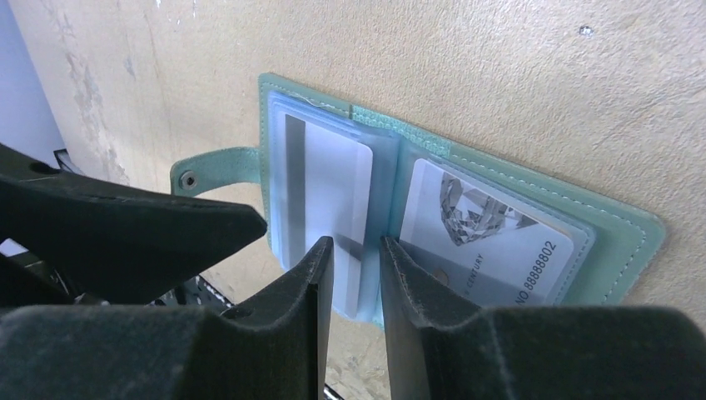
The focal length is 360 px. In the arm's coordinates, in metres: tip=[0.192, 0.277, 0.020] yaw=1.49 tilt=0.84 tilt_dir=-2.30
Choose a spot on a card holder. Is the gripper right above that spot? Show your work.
Card holder: pixel (623, 231)
Spot straight below the gripper: (359, 241)
Offset right in the image: about 0.084 m
Offset up in the image: about 0.032 m
Image right, in the arm's axes = (cos(yaw), sin(yaw)) = (cos(1.49), sin(1.49)) = (0.081, 0.997)
Image up, in the arm's axes = (-sin(yaw), cos(yaw)) = (-0.997, 0.081)
Move = offset right * image right + offset up * image up = 0.084 * (0.081, 0.997) + 0.032 * (-0.997, 0.081) = (-0.025, 0.086) m
New position = tip + move = (0.192, 0.277) + (-0.025, 0.086) = (0.167, 0.363) m
Length of the move = sqrt((-0.025)^2 + 0.086^2) = 0.090 m
Lined up (within 0.02 m)? 0.090 >= 0.02, so no
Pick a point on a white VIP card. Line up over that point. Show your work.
White VIP card: pixel (499, 249)
Spot straight below the gripper: (359, 241)
Offset right in the image: about 0.056 m
Offset up in the image: about 0.018 m (measured in the arm's xy plane; from this camera angle, the point appears below the landing spot)
Image right, in the arm's axes = (cos(yaw), sin(yaw)) = (cos(1.49), sin(1.49)) = (0.081, 0.997)
Image up, in the arm's axes = (-sin(yaw), cos(yaw)) = (-0.997, 0.081)
Move = offset right * image right + offset up * image up = 0.056 * (0.081, 0.997) + 0.018 * (-0.997, 0.081) = (-0.013, 0.057) m
New position = tip + move = (0.192, 0.277) + (-0.013, 0.057) = (0.179, 0.334) m
Length of the move = sqrt((-0.013)^2 + 0.057^2) = 0.058 m
Already lined up (within 0.02 m)? 0.058 >= 0.02, so no
